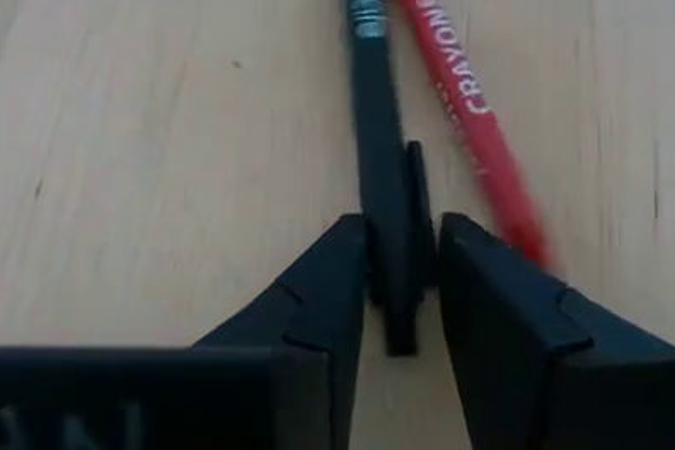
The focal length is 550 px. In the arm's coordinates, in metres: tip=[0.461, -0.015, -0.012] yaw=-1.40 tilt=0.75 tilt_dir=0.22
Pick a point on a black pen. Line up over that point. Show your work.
Black pen: at (374, 126)
Where the gripper would land: (403, 245)
Offset right in the picture: about -0.006 m
Offset up in the picture: about 0.019 m
Picture right, in the arm's axes = (cos(yaw), sin(yaw)) = (cos(-1.40), sin(-1.40)) = (0.170, -0.985)
Picture up, in the arm's axes = (-sin(yaw), cos(yaw)) = (0.985, 0.170)
Move = offset right * picture right + offset up * picture up = -0.006 * (0.170, -0.985) + 0.019 * (0.985, 0.170) = (0.018, 0.009) m
New position = tip + move = (0.461, -0.015) + (0.018, 0.009) = (0.479, -0.006) m
Length of the move = sqrt(0.018^2 + 0.009^2) = 0.02012 m
Lined up to begin with (within 0.02 m)? 0.02012 >= 0.02, so no
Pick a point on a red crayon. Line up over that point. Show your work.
Red crayon: at (459, 92)
Where the gripper would land: (403, 245)
Offset right in the picture: about 0.011 m
Offset up in the picture: about 0.027 m
Picture right, in the arm's axes = (cos(yaw), sin(yaw)) = (cos(-1.40), sin(-1.40)) = (0.170, -0.985)
Picture up, in the arm's axes = (-sin(yaw), cos(yaw)) = (0.985, 0.170)
Move = offset right * picture right + offset up * picture up = 0.011 * (0.170, -0.985) + 0.027 * (0.985, 0.170) = (0.028, -0.006) m
New position = tip + move = (0.461, -0.015) + (0.028, -0.006) = (0.489, -0.021) m
Length of the move = sqrt(0.028^2 + (-0.006)^2) = 0.029 m
Lined up to begin with (within 0.02 m)? 0.029 >= 0.02, so no
